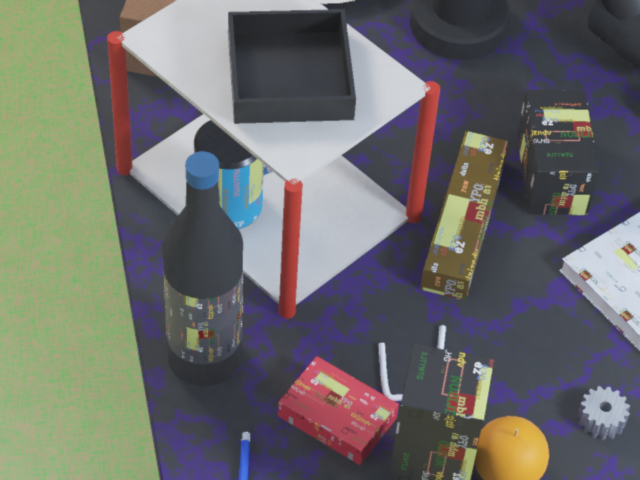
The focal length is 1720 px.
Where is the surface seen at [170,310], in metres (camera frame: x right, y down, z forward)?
(-0.145, 0.068, 1.668)

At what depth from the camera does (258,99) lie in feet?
5.472

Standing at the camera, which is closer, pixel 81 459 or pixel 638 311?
pixel 638 311

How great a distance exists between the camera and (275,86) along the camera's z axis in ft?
5.636

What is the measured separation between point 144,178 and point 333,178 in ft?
0.687

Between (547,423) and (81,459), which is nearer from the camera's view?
(547,423)

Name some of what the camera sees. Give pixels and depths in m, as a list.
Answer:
- gear [603,413]: 1.717 m

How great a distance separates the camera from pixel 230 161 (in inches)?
70.00

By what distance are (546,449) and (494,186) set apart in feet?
1.122

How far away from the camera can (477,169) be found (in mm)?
1891

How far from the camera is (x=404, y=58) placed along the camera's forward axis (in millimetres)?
2042

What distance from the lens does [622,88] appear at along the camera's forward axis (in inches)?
79.85

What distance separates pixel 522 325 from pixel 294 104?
1.155 feet

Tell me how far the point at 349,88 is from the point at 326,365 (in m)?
0.279

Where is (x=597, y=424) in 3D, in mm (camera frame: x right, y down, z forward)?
(276, 183, 1709)

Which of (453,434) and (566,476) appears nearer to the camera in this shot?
(453,434)

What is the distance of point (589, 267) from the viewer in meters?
1.833

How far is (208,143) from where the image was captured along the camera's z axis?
1792mm
